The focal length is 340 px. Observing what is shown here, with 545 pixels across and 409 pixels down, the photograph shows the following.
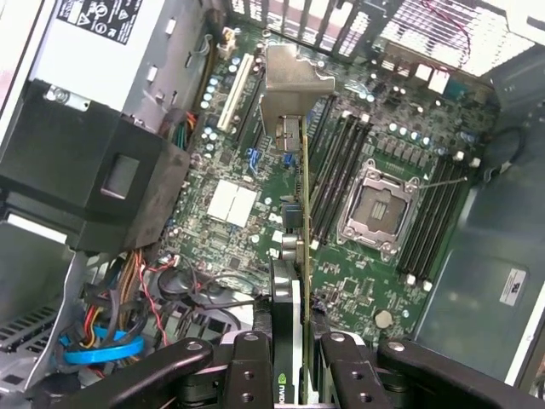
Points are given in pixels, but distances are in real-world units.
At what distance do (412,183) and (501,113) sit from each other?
0.127 metres

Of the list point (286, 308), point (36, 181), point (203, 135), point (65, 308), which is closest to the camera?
point (286, 308)

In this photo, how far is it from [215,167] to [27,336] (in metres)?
0.244

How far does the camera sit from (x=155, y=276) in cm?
36.5

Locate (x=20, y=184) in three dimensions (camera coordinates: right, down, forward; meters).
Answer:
(-0.173, -0.017, 0.229)

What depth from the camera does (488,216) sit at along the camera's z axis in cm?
34.2

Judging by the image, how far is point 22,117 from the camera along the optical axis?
0.227 metres

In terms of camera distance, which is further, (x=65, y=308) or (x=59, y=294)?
(x=59, y=294)

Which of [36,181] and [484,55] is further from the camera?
[484,55]

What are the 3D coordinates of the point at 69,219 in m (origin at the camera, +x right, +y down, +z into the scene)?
(-0.142, 0.008, 0.234)

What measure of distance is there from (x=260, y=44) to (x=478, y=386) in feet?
1.224

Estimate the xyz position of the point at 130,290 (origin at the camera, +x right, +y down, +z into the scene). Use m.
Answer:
(-0.127, 0.074, 0.300)

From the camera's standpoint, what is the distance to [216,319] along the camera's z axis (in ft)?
1.111

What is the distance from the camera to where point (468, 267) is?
13.37 inches

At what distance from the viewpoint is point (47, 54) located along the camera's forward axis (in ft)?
0.745

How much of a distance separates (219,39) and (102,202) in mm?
196

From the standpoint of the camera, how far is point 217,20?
31.3 cm

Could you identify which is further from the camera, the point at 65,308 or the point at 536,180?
the point at 536,180

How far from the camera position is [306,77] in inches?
5.02

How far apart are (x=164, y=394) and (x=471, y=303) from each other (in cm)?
31.8

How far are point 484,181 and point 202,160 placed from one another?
314 mm

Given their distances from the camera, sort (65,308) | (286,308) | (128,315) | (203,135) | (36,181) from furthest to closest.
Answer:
(203,135)
(128,315)
(65,308)
(36,181)
(286,308)

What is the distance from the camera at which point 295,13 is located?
12.81 inches
